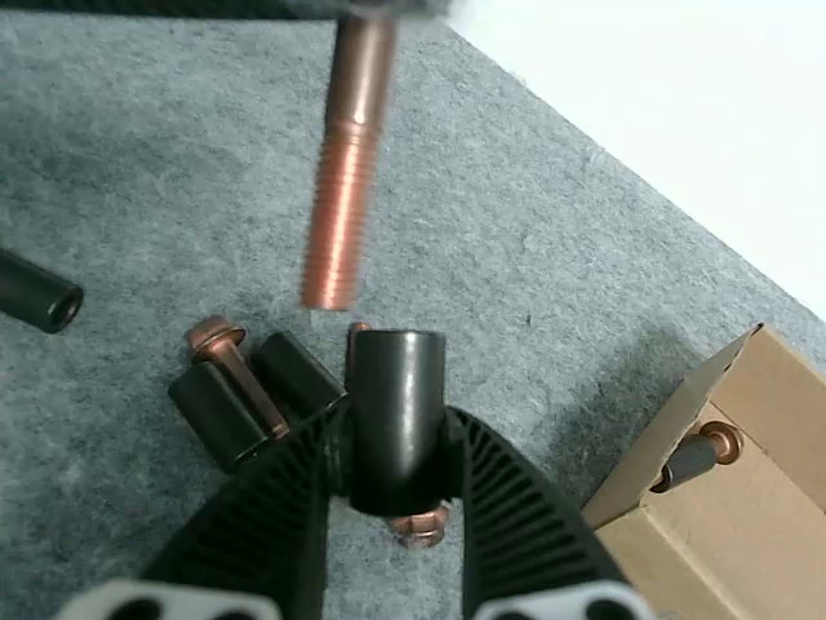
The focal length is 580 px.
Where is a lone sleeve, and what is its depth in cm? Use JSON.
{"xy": [38, 292], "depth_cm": 17.9}
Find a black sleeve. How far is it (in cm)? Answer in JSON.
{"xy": [398, 402], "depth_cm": 11.9}
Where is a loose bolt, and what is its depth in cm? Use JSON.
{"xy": [221, 350], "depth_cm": 19.3}
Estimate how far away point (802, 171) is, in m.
0.38
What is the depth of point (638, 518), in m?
0.17
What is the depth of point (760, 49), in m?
0.36
